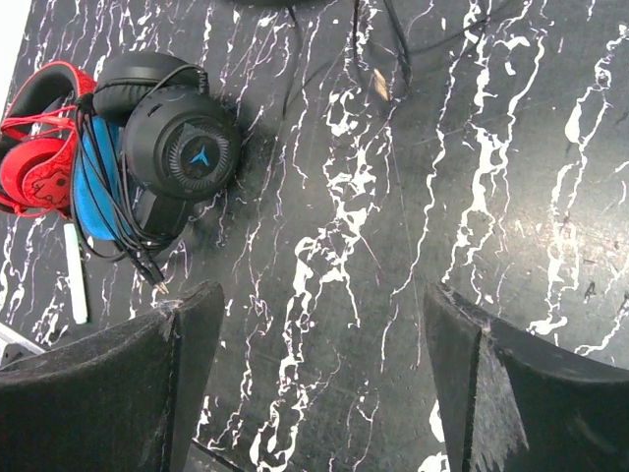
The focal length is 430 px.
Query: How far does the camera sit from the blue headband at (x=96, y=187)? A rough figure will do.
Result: About 416 mm from the camera.
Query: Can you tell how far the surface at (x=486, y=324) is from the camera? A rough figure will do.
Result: About 98 mm.
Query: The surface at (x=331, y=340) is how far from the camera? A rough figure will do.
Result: Roughly 353 mm.
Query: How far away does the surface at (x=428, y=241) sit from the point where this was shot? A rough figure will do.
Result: Somewhere near 323 mm.
